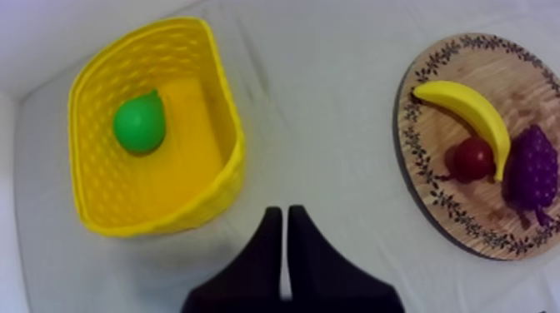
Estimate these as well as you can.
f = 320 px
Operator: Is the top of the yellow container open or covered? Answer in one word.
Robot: Open
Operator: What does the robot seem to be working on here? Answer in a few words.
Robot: Moving or sorting toy fruit
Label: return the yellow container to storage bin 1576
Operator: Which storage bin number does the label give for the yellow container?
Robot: The label says it goes in storage bin 1576.
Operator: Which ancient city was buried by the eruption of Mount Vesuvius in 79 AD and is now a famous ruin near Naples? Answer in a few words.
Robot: Pompeii
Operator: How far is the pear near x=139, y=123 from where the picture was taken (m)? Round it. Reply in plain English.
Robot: The camera is separated from the pear near x=139, y=123 by 0.36 metres.
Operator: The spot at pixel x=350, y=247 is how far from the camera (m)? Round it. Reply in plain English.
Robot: Looking through the camera, the spot at pixel x=350, y=247 is about 0.35 metres away.
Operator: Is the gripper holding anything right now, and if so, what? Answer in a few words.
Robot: Nothing, it's empty
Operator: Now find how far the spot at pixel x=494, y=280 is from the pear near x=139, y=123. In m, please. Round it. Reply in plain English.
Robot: A string stretched from the pear near x=139, y=123 to the spot at pixel x=494, y=280 would measure 0.47 metres.
